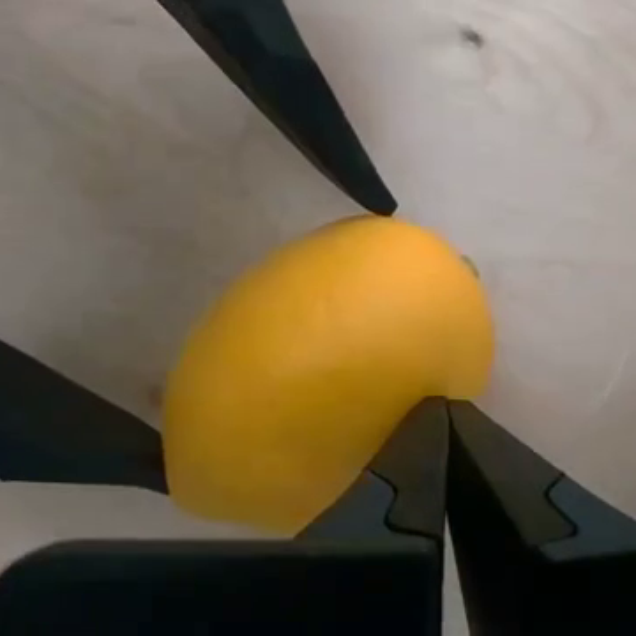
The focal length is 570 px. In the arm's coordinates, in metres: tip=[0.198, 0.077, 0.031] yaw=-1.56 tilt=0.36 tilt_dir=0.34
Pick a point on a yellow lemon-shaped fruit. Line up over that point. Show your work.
Yellow lemon-shaped fruit: pixel (347, 333)
Spot straight below the gripper: (455, 387)
Gap right in the image ~ -0.020 m
Gap up in the image ~ 0.016 m
Image right, in the arm's axes = (cos(yaw), sin(yaw)) = (cos(-1.56), sin(-1.56)) = (0.011, -1.000)
Image up, in the arm's axes = (-sin(yaw), cos(yaw)) = (1.000, 0.011)
Move = gap right * image right + gap up * image up = -0.020 * (0.011, -1.000) + 0.016 * (1.000, 0.011) = (0.016, 0.020) m
New position = tip + move = (0.198, 0.077) + (0.016, 0.020) = (0.214, 0.097) m
Length of the move = sqrt(0.016**2 + 0.020**2) = 0.026 m
Lined up to begin with (within 0.02 m)? 0.026 >= 0.02, so no
